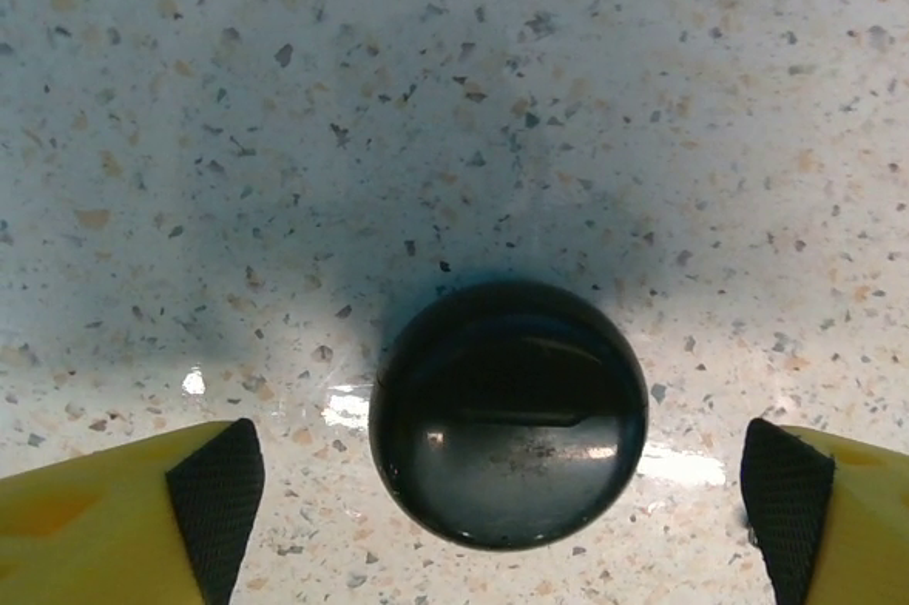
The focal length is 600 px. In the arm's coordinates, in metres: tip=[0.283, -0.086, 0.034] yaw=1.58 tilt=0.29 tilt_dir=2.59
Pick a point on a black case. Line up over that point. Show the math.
Black case: pixel (508, 412)
Spot straight below the gripper: (501, 454)
Gap right in the image ≈ 0.001 m
Gap up in the image ≈ 0.008 m
Image right, in the arm's axes = (cos(yaw), sin(yaw)) = (cos(1.58), sin(1.58)) = (-0.009, 1.000)
Image up, in the arm's axes = (-sin(yaw), cos(yaw)) = (-1.000, -0.009)
Move = gap right · image right + gap up · image up = 0.001 · (-0.009, 1.000) + 0.008 · (-1.000, -0.009) = (-0.008, 0.001) m
New position = tip + move = (0.283, -0.086) + (-0.008, 0.001) = (0.275, -0.085) m
Length of the move = √((-0.008)² + 0.001²) = 0.008 m
Lined up before moving (within 0.02 m)? 0.008 < 0.02, so yes
